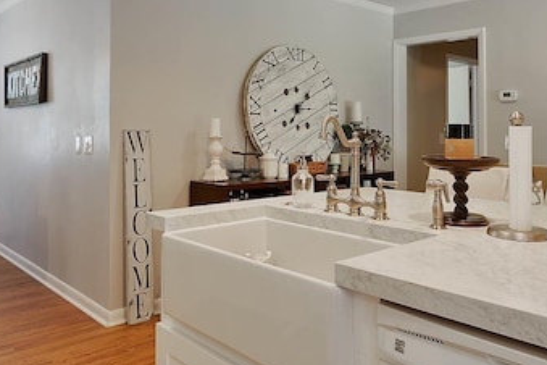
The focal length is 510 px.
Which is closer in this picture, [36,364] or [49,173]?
[36,364]

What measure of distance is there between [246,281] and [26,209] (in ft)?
12.1

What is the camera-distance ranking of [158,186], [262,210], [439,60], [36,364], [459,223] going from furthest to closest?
1. [439,60]
2. [158,186]
3. [36,364]
4. [262,210]
5. [459,223]

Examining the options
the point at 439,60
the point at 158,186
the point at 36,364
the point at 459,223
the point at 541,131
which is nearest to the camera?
the point at 459,223

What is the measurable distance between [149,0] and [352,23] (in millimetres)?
2124

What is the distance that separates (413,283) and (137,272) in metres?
2.61

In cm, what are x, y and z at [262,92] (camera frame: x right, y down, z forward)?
(-9, -71, 389)

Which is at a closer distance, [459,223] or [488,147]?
[459,223]

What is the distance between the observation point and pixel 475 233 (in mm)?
1413

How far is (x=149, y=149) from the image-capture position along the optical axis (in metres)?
3.30

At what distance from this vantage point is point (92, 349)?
116 inches

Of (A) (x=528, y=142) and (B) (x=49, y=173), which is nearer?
(A) (x=528, y=142)

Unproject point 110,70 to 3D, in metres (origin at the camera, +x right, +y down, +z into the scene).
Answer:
(-1.02, -0.71, 3.10)

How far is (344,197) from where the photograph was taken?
1851mm

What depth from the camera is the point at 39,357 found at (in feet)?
9.35

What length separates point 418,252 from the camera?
121 cm

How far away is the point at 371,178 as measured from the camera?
447 cm

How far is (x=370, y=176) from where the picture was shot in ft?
14.7

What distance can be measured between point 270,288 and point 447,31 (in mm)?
4112

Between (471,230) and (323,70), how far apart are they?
3.13 metres

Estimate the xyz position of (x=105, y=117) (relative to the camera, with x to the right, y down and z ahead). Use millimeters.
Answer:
(-1059, -420, 3166)

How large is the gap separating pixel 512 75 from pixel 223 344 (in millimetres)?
3801

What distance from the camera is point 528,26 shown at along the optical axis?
4093 millimetres
